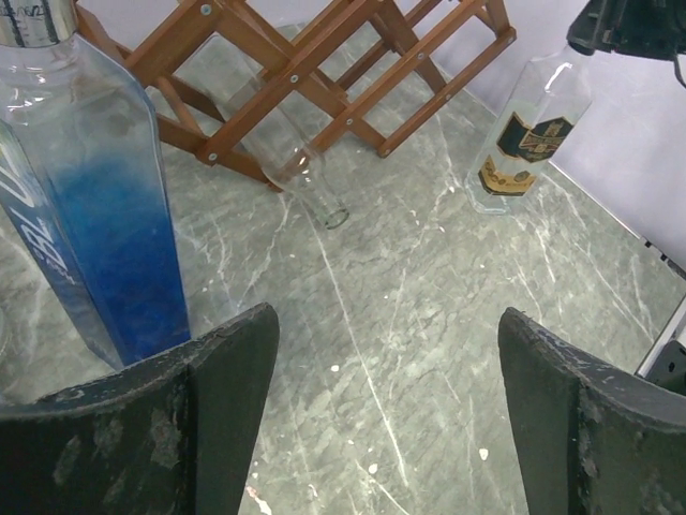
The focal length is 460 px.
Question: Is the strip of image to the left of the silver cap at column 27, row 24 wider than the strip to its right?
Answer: no

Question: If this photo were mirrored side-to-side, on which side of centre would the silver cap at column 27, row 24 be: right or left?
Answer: right

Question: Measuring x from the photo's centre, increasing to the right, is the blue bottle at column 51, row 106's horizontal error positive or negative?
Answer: negative

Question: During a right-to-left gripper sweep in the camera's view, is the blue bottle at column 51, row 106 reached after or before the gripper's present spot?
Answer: after

